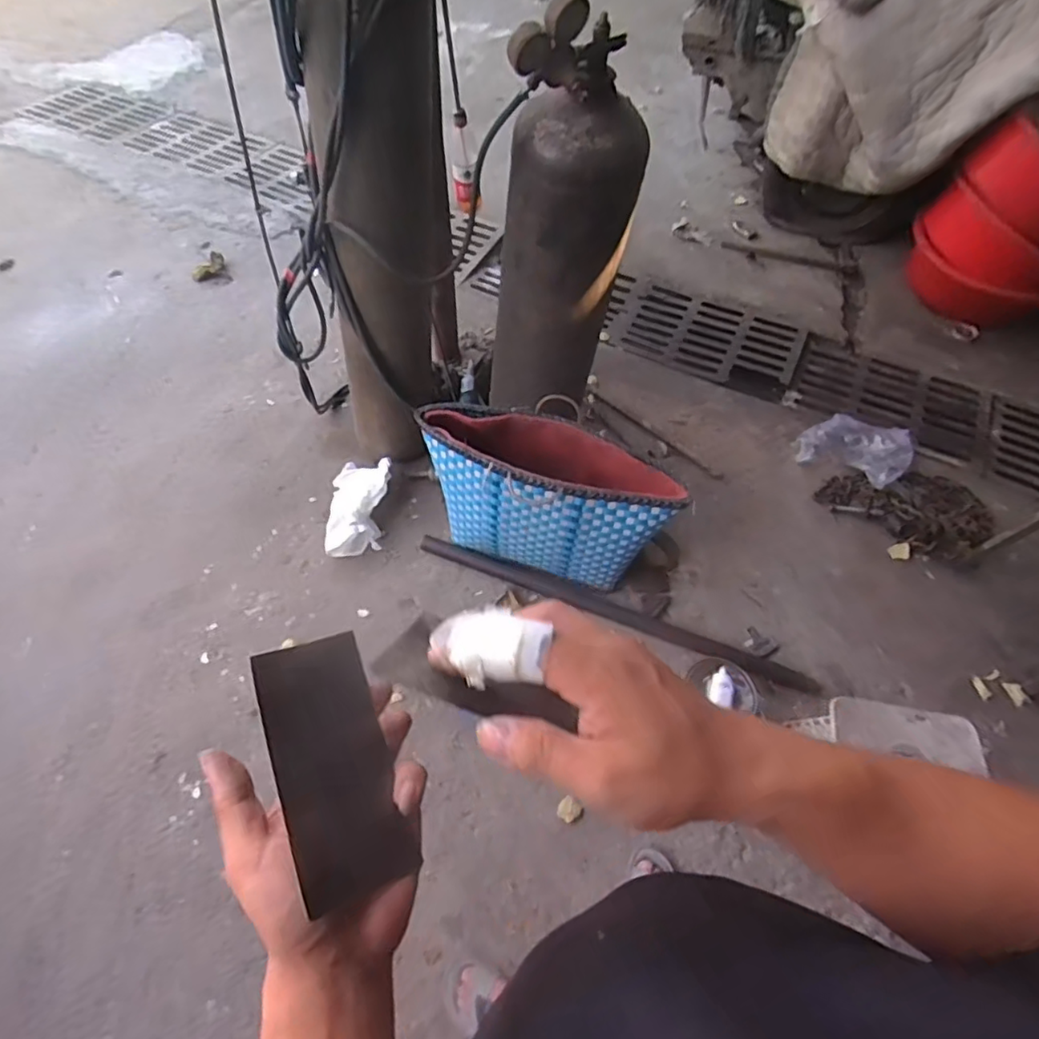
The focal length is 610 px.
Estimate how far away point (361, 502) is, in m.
1.554
